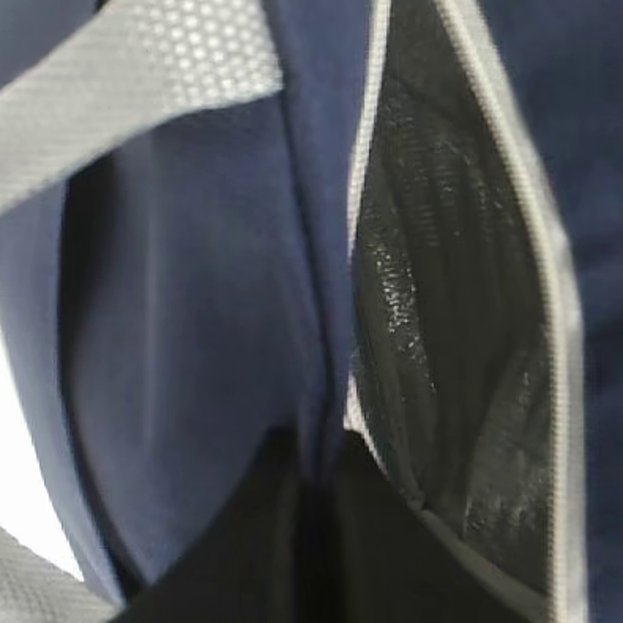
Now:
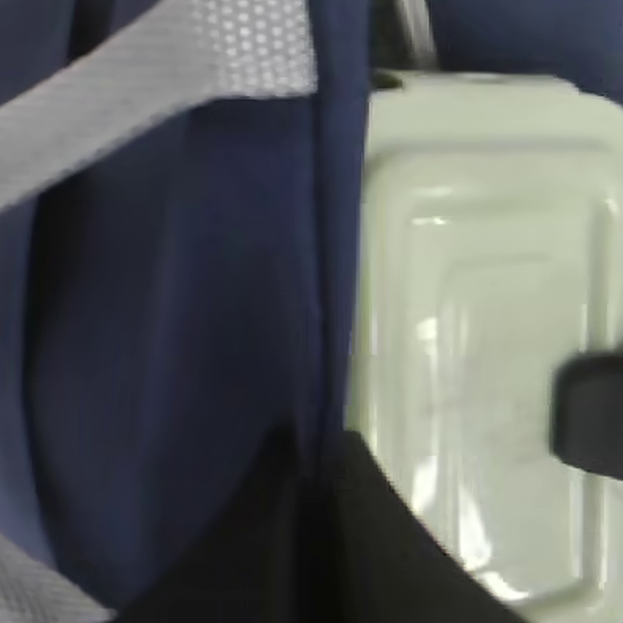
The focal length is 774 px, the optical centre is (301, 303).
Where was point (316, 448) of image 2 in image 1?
on the gripper
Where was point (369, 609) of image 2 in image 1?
on the gripper
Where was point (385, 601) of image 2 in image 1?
on the gripper
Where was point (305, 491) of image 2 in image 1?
on the gripper
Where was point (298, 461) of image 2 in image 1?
on the gripper
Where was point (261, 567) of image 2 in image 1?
on the gripper
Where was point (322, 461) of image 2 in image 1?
on the gripper
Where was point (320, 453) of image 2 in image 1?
on the gripper
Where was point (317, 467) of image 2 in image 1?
on the gripper
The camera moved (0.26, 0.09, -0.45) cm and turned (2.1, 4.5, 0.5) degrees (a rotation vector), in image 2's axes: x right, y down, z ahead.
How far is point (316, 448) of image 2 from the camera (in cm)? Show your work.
In image 1: it moves with the camera, so can't triangulate
Estimated depth ~ 10.7 cm
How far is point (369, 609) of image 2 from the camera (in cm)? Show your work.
In image 1: it moves with the camera, so can't triangulate
Estimated depth ~ 7.2 cm
